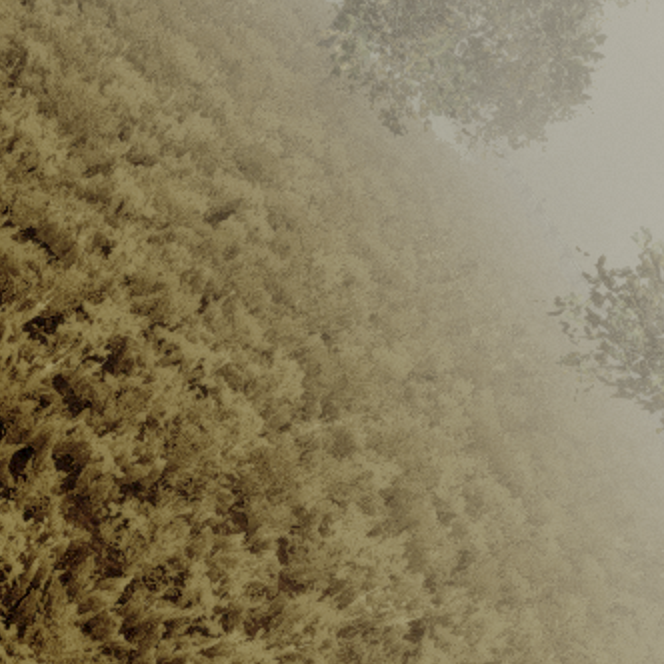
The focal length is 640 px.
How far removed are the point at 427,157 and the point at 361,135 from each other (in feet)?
21.6

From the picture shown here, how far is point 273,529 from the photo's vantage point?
5243mm

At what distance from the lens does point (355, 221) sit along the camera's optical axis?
11888mm

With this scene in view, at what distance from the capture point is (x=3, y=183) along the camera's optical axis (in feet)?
16.8

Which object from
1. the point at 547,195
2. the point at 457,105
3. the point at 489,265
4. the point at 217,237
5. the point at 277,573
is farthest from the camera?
the point at 547,195

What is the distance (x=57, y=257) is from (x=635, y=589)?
37.6 ft

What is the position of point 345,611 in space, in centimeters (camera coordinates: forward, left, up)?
(555, -11, -252)

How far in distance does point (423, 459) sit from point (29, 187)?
506cm

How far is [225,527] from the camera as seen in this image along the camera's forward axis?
17.1 ft

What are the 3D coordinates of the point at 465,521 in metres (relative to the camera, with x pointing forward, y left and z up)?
(8.25, -1.68, -2.46)

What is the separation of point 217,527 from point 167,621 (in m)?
1.10

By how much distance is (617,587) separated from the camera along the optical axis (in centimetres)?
1138

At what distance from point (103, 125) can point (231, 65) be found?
554cm

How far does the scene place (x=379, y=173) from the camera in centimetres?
1511

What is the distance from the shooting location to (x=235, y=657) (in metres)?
4.04

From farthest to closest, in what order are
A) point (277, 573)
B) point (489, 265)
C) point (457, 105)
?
point (489, 265), point (457, 105), point (277, 573)

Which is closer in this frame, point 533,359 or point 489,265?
point 533,359

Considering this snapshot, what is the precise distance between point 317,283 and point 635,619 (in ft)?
26.7

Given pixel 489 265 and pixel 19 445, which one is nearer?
pixel 19 445

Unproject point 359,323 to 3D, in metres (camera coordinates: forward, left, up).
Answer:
(9.59, -0.35, 0.09)

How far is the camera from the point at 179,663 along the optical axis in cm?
388

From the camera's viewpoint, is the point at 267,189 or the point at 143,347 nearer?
the point at 143,347

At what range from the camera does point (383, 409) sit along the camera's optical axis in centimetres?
828
